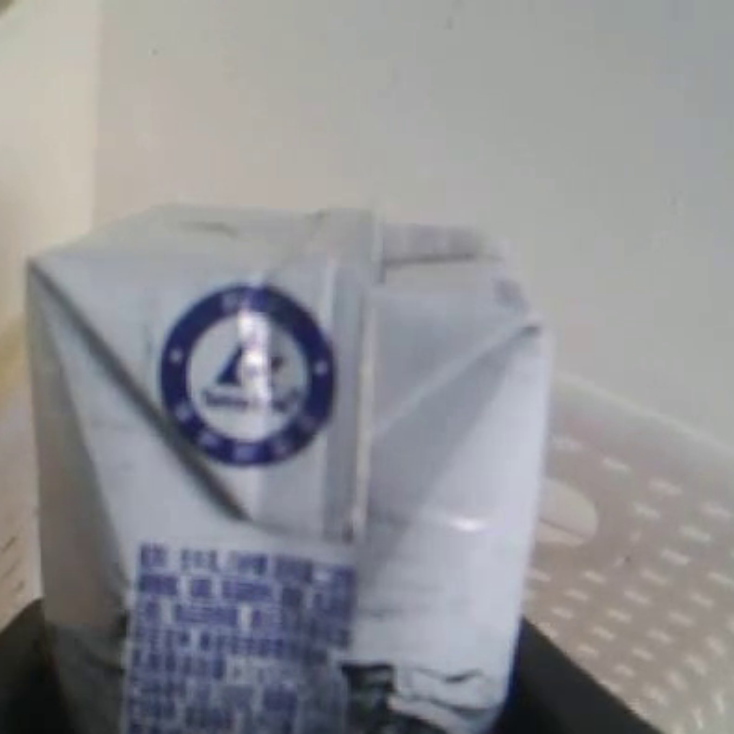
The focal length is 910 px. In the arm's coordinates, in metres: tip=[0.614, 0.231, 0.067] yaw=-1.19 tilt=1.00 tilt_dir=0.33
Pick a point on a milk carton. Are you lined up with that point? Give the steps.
Milk carton: at (288, 558)
Where the gripper would land if lowered straight down: (276, 666)
Error right in the picture ~ -0.005 m
Error up in the picture ~ -0.009 m, after correcting for the viewing angle (in raw pixels, the point is above the landing spot)
Picture right, in the arm's axes = (cos(yaw), sin(yaw)) = (cos(-1.19), sin(-1.19)) = (0.372, -0.928)
Picture up, in the arm's axes = (-sin(yaw), cos(yaw)) = (0.928, 0.372)
Move = error right * picture right + error up * picture up = -0.005 * (0.372, -0.928) + (-0.009) * (0.928, 0.372) = (-0.010, 0.001) m
New position = tip + move = (0.614, 0.231) + (-0.010, 0.001) = (0.604, 0.232) m
Distance to move = sqrt((-0.010)**2 + 0.001**2) = 0.010 m
Lined up (within 0.02 m)? 0.010 < 0.02, so yes
